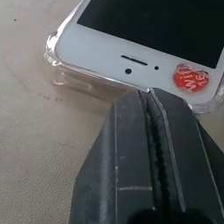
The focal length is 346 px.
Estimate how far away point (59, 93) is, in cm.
11.7
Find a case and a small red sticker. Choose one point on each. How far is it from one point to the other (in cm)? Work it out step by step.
Case: pixel (63, 69), depth ≈ 11.7 cm
Small red sticker: pixel (190, 79), depth ≈ 11.1 cm
Offset across the image ≈ 4.2 cm
Depth offset = 11.7 - 11.1 = 0.6 cm
Straight-line distance = sqrt(offset across the image^2 + depth offset^2) = sqrt(4.2^2 + 0.6^2) = 4.2 cm
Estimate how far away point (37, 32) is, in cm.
13.9
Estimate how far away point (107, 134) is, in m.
0.077
